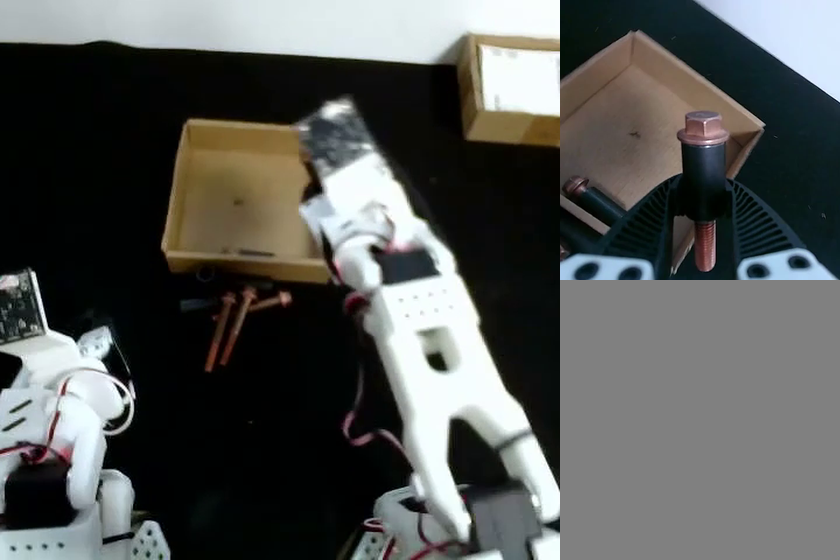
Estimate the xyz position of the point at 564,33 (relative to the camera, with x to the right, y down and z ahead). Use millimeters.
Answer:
(-153, -121, 312)

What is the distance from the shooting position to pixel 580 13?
0.332m

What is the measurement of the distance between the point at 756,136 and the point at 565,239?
0.190 meters

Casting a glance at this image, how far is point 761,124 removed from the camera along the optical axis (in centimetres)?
26.9

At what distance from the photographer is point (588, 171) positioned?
0.244 m

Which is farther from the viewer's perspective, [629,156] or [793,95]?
[793,95]

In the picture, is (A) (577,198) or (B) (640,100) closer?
(A) (577,198)

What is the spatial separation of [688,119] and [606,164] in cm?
16.3

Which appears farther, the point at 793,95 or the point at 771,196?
the point at 793,95

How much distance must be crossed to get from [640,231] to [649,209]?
14 mm

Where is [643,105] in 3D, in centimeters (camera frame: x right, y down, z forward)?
(-6.0, -3.6, 28.7)

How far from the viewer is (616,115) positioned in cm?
27.5

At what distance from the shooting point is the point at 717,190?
119 millimetres

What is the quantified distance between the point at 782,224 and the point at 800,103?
28.8 centimetres

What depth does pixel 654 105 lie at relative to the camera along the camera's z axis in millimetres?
291

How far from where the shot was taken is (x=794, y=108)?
1.121 ft

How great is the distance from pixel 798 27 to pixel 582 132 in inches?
11.09

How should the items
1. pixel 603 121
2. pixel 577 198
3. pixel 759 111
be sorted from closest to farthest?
pixel 577 198 < pixel 603 121 < pixel 759 111

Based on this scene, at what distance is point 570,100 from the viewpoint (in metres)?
0.248

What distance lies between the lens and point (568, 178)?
0.778 ft

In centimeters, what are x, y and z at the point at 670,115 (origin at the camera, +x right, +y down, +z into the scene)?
(-3.2, -2.7, 29.0)

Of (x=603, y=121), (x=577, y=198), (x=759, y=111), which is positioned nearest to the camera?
(x=577, y=198)

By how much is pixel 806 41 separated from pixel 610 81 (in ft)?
0.811
